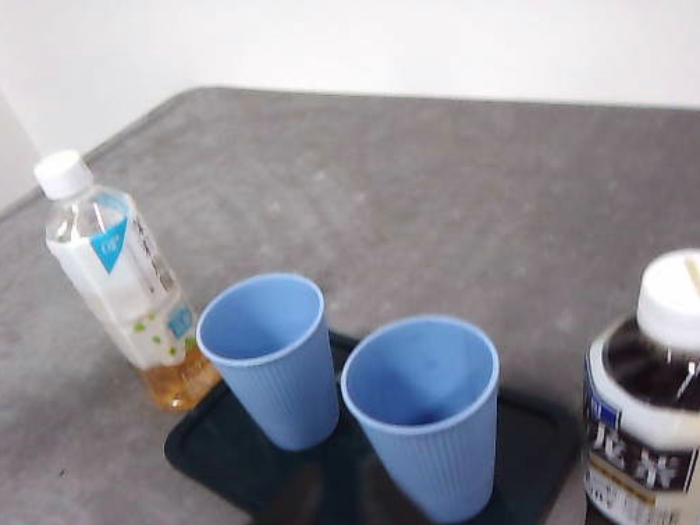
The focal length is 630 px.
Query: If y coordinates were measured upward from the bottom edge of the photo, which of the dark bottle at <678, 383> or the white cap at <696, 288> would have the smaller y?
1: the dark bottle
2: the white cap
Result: 1
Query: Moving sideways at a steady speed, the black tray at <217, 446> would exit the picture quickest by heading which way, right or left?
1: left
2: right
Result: 1
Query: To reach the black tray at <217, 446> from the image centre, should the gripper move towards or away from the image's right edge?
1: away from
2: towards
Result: 1
